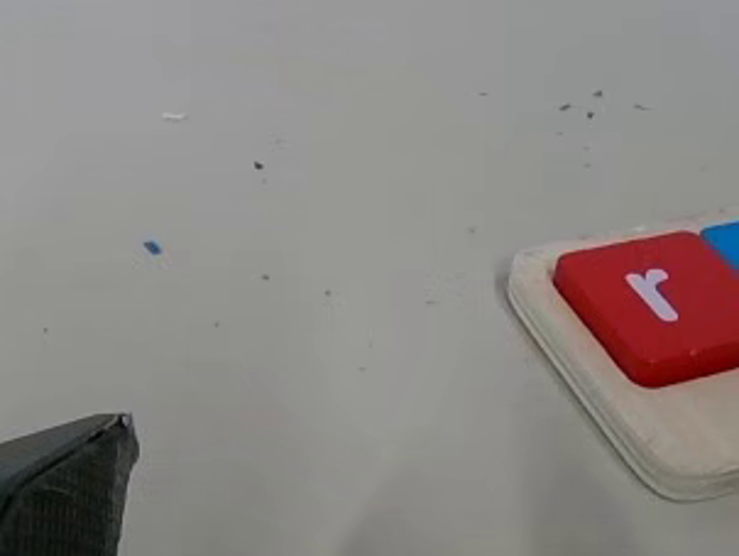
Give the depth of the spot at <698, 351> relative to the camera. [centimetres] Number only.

17.1

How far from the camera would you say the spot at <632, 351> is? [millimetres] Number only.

170

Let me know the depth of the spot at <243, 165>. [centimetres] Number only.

22.8

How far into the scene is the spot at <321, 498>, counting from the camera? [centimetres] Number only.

15.1

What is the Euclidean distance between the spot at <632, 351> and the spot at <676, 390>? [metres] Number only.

0.010

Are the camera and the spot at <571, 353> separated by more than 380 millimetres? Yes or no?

No

